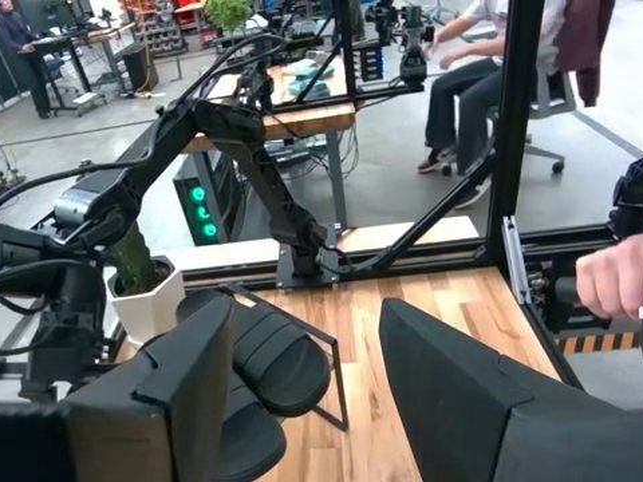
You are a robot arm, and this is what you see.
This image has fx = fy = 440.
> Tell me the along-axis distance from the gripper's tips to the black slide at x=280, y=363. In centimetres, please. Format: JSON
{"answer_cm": 32.1}
